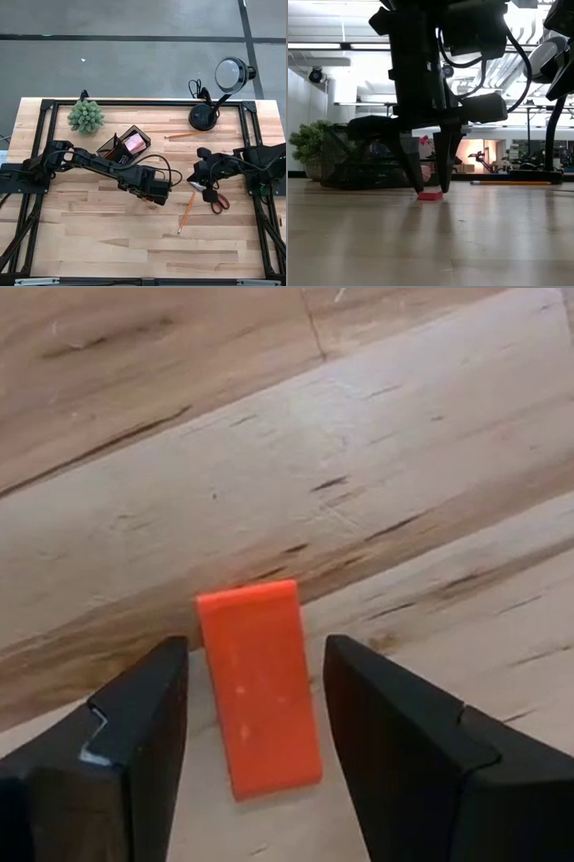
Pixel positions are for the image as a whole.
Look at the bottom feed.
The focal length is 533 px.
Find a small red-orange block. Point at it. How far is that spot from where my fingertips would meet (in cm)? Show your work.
Where the fingertips would meet: at (267, 664), depth: about 11.0 cm
Small red-orange block: at (260, 688), depth: about 11.3 cm
Ahead = object depth - fingertip depth = 11.3 - 11.0 = 0.3 cm
Right of the fingertips: about -0.1 cm
Down from the fingertips: about 0.6 cm
Total distance = sqrt(ahead^2 + right^2 + down^2) = sqrt(0.3^2 + (-0.1)^2 + 0.6^2) = 0.7 cm
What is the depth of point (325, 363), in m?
0.11
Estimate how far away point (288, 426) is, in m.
0.11
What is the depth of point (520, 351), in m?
0.11
